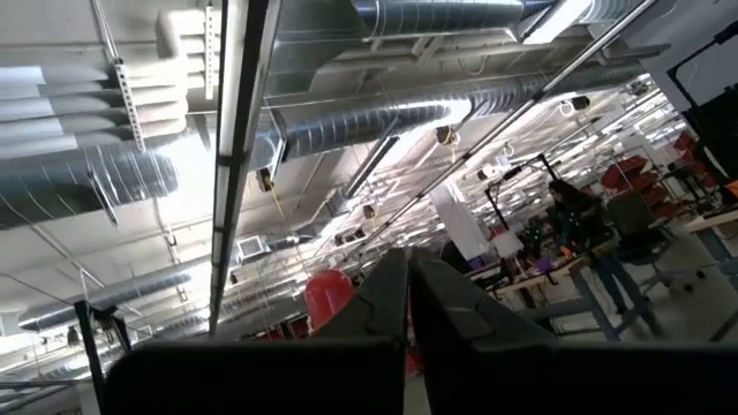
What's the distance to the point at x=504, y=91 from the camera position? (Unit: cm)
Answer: 361.5 centimetres
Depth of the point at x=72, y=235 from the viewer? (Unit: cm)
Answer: 319.1 centimetres
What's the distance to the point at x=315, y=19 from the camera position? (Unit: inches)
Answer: 82.0 inches
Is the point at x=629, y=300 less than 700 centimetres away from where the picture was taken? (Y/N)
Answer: Y
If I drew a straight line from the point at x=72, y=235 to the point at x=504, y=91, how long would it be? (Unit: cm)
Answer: 411.8 centimetres
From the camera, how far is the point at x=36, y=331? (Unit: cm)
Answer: 365.1 centimetres
